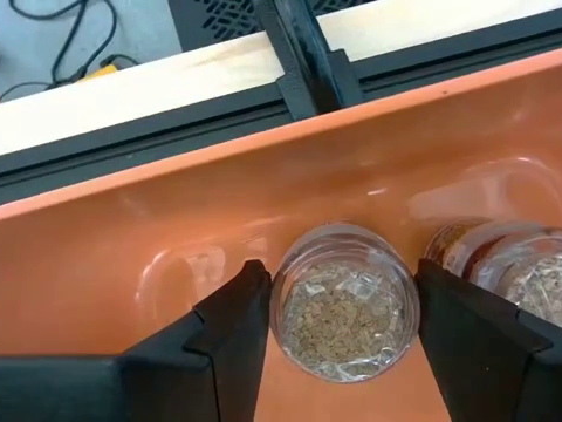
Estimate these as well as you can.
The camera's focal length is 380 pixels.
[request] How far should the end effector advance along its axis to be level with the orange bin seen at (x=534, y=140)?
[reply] 25 mm
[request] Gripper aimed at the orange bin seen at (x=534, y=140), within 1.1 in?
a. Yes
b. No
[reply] b. No
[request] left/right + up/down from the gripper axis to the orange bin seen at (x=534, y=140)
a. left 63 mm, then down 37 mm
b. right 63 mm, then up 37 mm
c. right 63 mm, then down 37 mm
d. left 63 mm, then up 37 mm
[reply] b. right 63 mm, then up 37 mm
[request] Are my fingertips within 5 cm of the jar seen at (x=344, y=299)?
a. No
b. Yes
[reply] b. Yes
